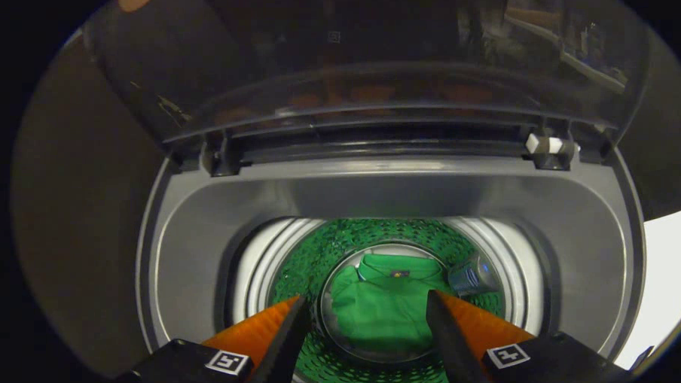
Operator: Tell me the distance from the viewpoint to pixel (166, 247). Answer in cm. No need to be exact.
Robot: Approx. 14 cm.
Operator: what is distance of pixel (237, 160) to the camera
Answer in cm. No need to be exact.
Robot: Approx. 16 cm.
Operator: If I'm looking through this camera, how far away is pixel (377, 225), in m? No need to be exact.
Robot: Approx. 0.21 m.
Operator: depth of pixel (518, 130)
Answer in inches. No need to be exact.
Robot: Approx. 5 in.
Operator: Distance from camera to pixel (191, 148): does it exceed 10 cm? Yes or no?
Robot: Yes.
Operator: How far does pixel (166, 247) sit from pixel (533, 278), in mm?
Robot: Approx. 287 mm.
